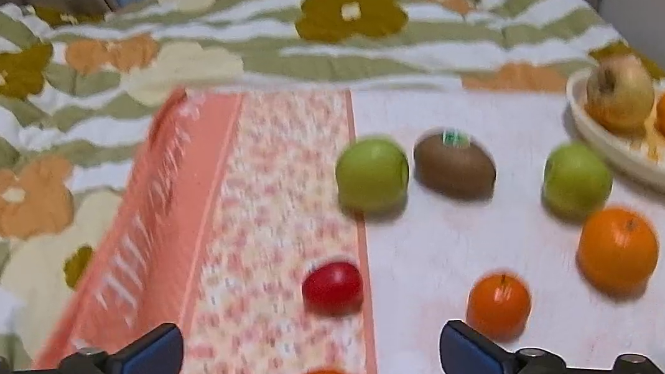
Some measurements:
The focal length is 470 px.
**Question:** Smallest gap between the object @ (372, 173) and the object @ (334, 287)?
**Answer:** ~5.5cm

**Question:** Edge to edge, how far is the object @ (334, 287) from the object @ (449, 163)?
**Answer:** ~10.3cm

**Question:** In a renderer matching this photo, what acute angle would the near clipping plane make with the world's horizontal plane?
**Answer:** ~50 deg

